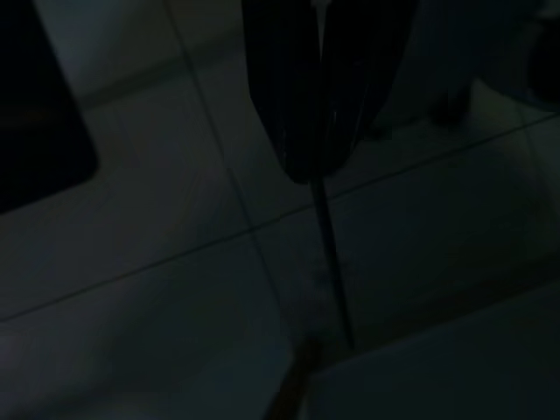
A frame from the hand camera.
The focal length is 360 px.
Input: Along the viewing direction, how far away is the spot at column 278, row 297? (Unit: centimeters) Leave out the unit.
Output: 70.3
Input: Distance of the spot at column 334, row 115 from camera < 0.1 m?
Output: Yes.
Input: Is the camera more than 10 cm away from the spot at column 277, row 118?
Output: No.
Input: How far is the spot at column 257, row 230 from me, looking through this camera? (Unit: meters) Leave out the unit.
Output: 0.705
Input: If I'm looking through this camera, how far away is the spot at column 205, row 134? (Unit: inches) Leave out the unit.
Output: 26.9
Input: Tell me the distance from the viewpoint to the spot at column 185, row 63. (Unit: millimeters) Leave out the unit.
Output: 677
